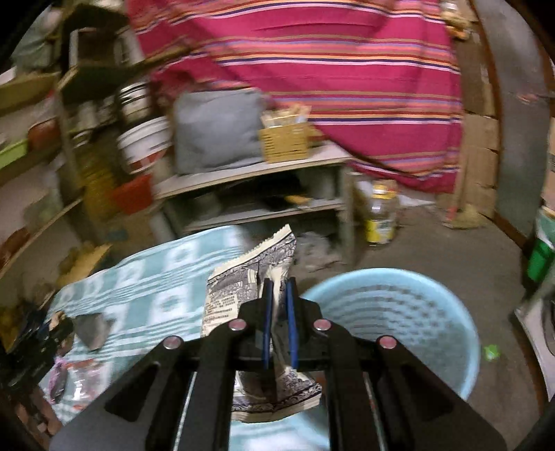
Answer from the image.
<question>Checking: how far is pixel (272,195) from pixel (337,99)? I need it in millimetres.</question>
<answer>575 mm</answer>
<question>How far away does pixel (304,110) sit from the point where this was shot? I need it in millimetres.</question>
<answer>806 mm</answer>
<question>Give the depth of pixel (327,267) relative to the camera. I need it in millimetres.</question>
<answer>1005 mm</answer>
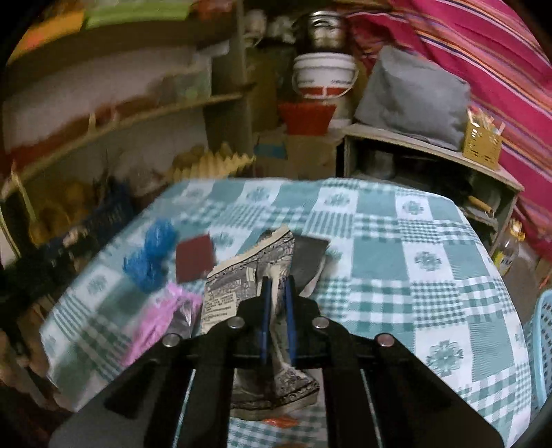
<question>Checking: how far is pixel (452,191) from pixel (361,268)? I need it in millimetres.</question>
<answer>669 mm</answer>
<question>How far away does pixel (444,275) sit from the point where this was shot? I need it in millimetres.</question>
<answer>218 mm</answer>
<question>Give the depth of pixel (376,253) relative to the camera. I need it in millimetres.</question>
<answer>272 mm</answer>
